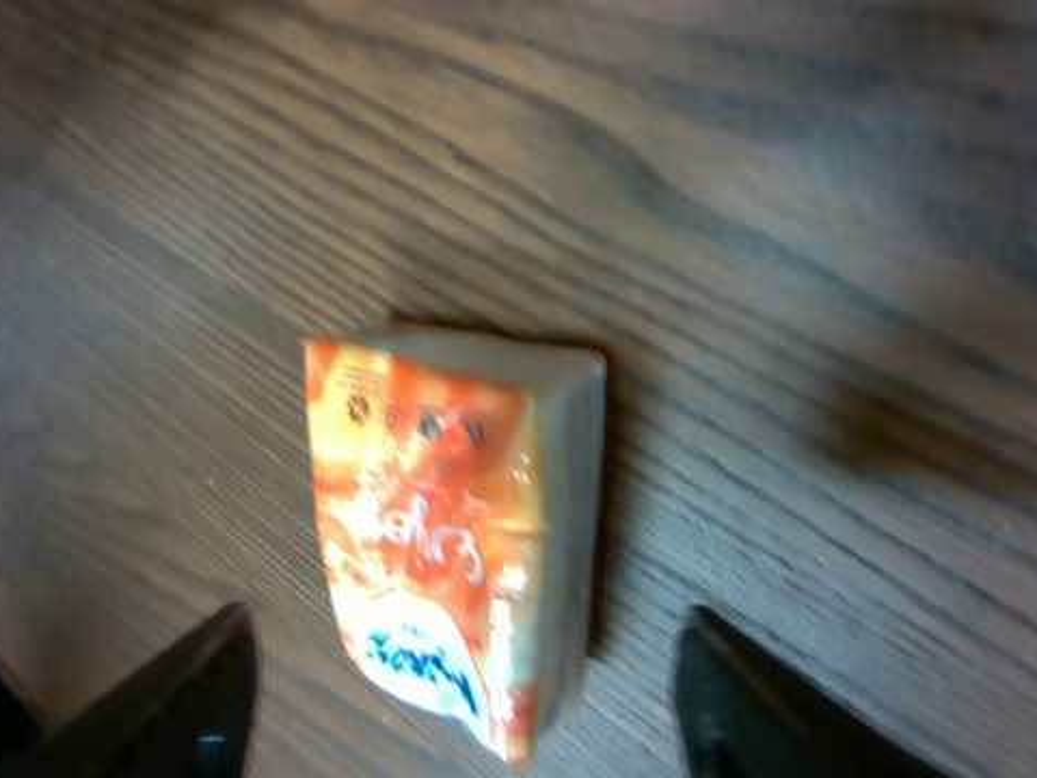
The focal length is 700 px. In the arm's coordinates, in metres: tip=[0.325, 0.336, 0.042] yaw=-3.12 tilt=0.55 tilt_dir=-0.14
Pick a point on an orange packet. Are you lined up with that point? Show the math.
Orange packet: pixel (456, 413)
Spot straight below the gripper: (543, 553)
Error right in the image ≈ -0.016 m
Error up in the image ≈ 0.021 m
Image right, in the arm's axes = (cos(yaw), sin(yaw)) = (cos(-3.12), sin(-3.12)) = (-1.000, -0.022)
Image up, in the arm's axes = (-sin(yaw), cos(yaw)) = (0.022, -1.000)
Move = error right * image right + error up * image up = -0.016 * (-1.000, -0.022) + 0.021 * (0.022, -1.000) = (0.016, -0.021) m
Target = tip + move = (0.325, 0.336) + (0.016, -0.021) = (0.341, 0.315) m
Length of the move = sqrt(0.016^2 + (-0.021)^2) = 0.026 m
Lined up (within 0.02 m)? 0.026 >= 0.02, so no
